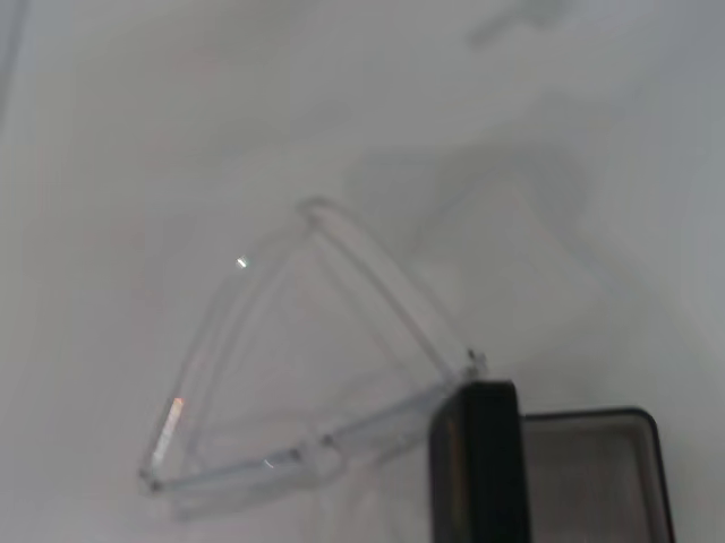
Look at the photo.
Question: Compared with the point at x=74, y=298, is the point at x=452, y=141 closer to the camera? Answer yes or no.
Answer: yes

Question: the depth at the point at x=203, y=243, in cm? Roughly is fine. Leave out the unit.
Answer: 40

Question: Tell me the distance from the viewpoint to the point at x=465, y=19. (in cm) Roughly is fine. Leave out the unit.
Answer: 39

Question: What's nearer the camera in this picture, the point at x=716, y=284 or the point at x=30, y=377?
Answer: point at x=716, y=284

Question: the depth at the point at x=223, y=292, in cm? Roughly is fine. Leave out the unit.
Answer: 39

